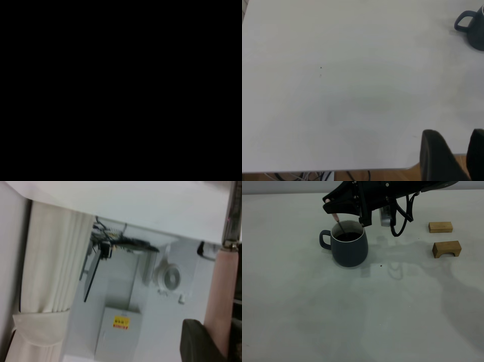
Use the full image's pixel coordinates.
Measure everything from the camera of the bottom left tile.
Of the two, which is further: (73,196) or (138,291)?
(138,291)

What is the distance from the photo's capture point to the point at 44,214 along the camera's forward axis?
679 mm

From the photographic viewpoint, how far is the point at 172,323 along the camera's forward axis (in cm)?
311.2

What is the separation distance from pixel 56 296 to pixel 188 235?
0.45 m

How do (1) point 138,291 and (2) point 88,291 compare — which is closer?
(2) point 88,291

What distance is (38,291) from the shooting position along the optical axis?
2.351 feet

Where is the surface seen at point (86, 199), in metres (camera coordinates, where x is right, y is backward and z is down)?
(-0.072, -0.514, -0.166)

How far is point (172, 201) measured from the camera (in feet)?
1.35

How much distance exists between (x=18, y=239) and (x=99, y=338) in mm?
2596

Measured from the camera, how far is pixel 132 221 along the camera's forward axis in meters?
0.64

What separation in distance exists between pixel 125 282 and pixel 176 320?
0.86m

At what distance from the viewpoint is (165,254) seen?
246.5cm

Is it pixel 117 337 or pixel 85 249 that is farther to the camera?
pixel 117 337

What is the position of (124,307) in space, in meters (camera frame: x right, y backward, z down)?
(0.081, -3.086, 0.464)

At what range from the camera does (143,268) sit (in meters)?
3.04

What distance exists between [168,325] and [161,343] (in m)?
0.26

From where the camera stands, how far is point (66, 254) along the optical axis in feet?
2.41
